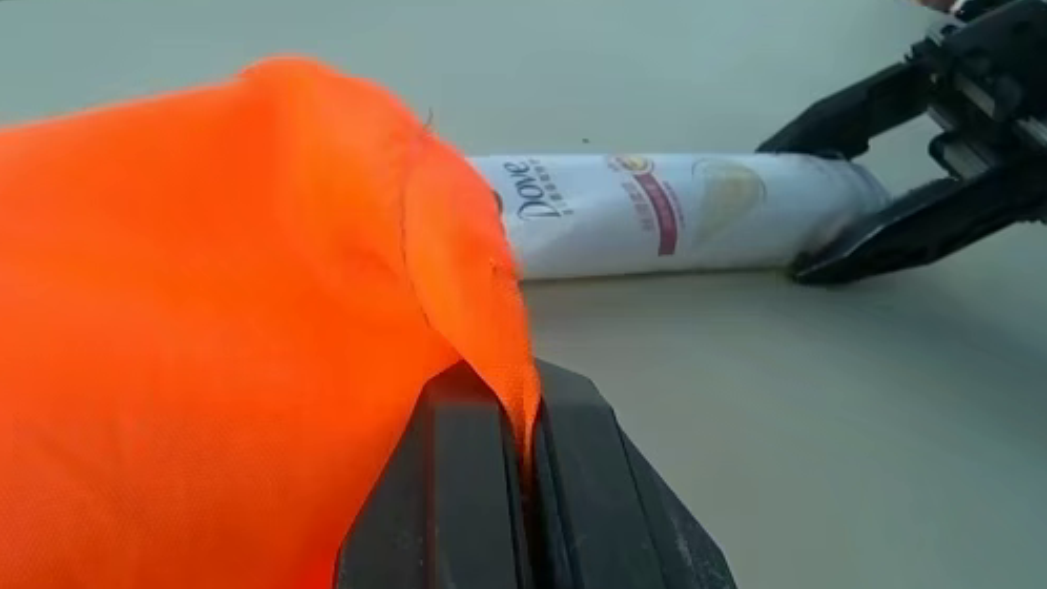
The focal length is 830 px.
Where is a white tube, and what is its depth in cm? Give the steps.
Location: (583, 217)
Edge pixels: (678, 156), (680, 270)
Size in the image = √((680 − 678)² + (270 − 156)²) = 114 px
Real size ≈ 3.5 cm
Depth = focal length × real size ÷ size in the image = 830 × 3.5 ÷ 114 = 25.5 cm
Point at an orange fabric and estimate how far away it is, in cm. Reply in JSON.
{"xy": [139, 396], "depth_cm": 10.9}
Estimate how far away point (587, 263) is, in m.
0.234
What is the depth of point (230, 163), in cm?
12.4
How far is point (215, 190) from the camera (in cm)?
12.3
